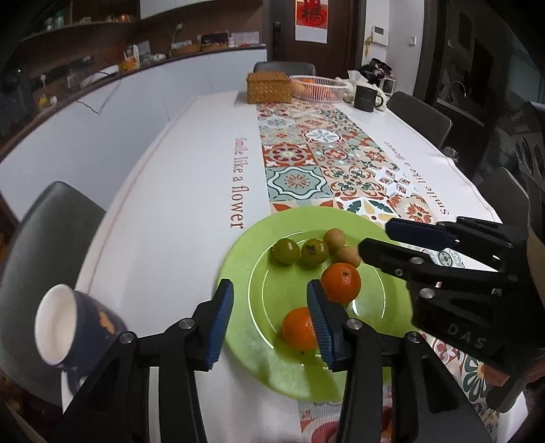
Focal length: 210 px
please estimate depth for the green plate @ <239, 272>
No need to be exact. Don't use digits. twenty centimetres
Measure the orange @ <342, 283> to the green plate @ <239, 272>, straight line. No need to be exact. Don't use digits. ten centimetres
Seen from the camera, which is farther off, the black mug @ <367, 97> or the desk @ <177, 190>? the black mug
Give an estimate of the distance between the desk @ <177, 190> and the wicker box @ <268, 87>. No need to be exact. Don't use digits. fifty-two centimetres
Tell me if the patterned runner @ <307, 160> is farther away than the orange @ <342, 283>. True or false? true
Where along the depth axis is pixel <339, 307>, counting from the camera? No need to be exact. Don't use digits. nine centimetres
